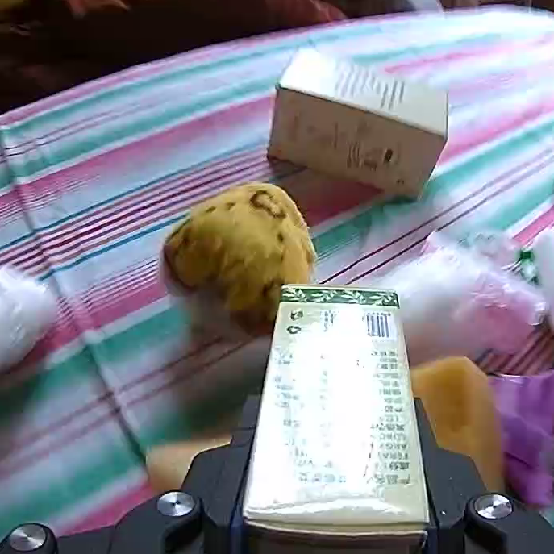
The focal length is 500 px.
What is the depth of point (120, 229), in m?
0.236
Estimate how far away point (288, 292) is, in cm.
13.3
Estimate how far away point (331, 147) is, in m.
0.282
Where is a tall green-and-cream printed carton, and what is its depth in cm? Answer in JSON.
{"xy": [337, 409], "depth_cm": 9.2}
